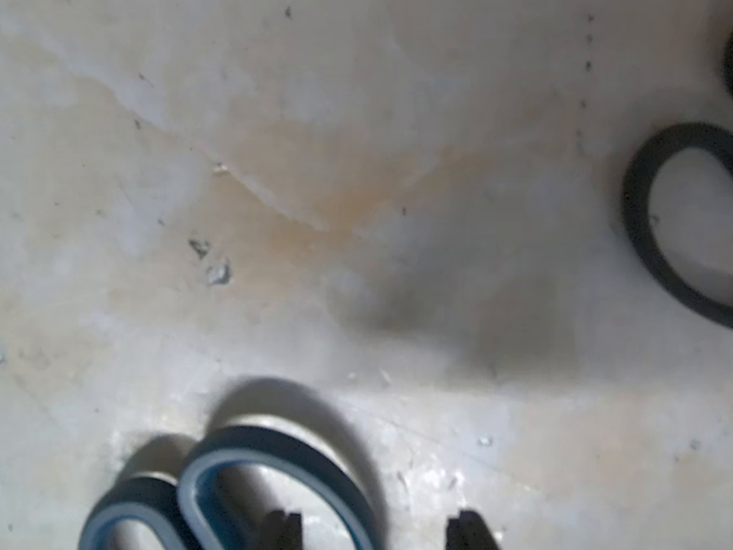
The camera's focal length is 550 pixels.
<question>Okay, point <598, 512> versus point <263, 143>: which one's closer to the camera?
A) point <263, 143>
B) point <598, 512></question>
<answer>A</answer>
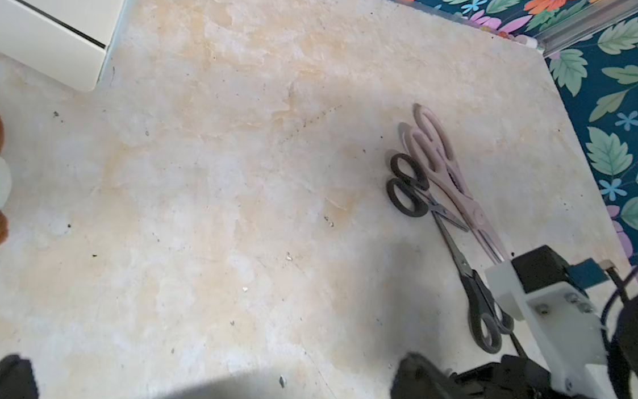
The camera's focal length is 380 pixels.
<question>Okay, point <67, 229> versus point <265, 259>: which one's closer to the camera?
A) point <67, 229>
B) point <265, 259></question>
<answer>A</answer>
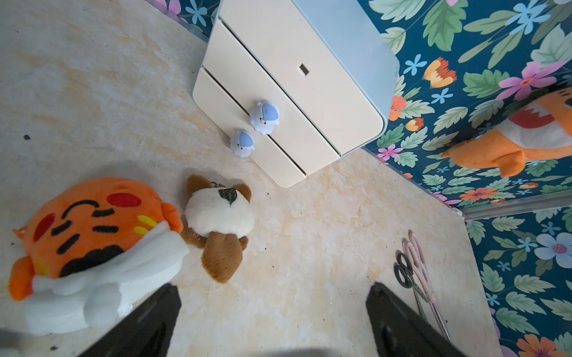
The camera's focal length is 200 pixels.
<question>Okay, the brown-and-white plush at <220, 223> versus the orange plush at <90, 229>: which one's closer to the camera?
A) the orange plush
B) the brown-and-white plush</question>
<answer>A</answer>
